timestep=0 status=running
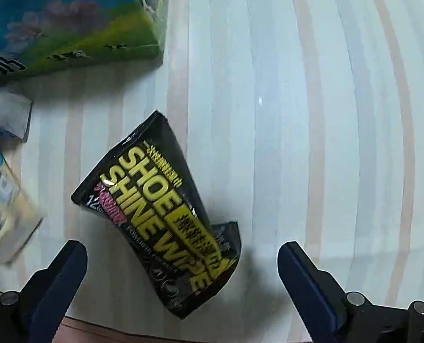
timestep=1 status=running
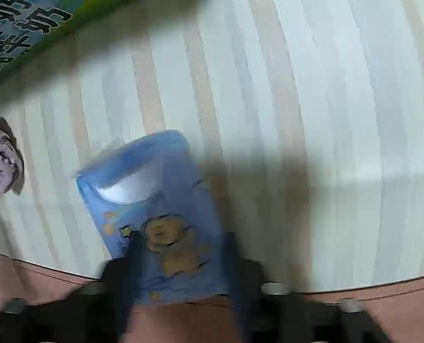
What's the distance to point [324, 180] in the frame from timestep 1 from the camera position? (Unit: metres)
0.129 m.
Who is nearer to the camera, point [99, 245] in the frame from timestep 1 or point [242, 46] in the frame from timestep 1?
Point [242, 46] in the frame from timestep 1.
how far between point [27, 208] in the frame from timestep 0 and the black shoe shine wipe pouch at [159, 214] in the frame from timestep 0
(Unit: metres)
0.109 m.
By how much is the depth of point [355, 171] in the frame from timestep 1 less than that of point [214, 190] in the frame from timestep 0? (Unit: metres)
0.031 m.
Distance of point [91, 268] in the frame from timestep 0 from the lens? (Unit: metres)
0.157 m.
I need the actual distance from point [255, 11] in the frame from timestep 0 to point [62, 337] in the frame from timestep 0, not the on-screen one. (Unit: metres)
0.291 m.
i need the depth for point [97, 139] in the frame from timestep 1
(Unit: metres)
0.164 m.
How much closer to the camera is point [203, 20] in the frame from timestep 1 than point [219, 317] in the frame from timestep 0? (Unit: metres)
0.022 m.
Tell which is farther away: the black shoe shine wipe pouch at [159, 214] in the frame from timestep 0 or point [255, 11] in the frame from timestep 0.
Point [255, 11] in the frame from timestep 0.
